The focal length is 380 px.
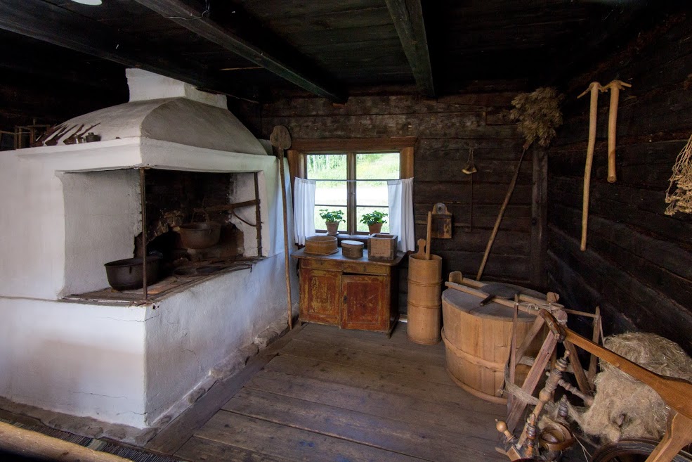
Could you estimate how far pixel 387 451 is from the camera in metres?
2.57

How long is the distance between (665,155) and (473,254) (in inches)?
105

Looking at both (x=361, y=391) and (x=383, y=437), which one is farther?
(x=361, y=391)

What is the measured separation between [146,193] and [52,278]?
3.51ft

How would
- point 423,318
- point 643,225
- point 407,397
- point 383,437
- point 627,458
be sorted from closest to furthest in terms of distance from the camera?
1. point 627,458
2. point 643,225
3. point 383,437
4. point 407,397
5. point 423,318

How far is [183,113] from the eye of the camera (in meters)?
3.49

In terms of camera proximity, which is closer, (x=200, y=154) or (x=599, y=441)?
(x=599, y=441)

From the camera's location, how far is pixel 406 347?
411cm

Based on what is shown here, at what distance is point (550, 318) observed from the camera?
2.07 metres

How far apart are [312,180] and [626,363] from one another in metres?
3.90

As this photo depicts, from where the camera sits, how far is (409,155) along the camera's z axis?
4.52 m

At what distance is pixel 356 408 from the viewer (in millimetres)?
3035

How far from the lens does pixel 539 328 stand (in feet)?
7.91

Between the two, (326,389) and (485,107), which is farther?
(485,107)

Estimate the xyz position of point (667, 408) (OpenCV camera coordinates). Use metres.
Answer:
(1.41, 0.78, 1.68)

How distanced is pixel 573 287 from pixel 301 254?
2.73 meters

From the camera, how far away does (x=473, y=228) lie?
4.44m

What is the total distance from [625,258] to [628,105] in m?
0.92

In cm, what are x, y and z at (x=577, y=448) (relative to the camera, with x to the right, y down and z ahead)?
(134, 126, 222)

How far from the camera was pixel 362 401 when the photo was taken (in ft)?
10.3

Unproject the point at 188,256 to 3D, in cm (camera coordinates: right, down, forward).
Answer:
(-175, 28, 426)

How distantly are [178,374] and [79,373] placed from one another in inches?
28.1

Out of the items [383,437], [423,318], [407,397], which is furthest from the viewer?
[423,318]
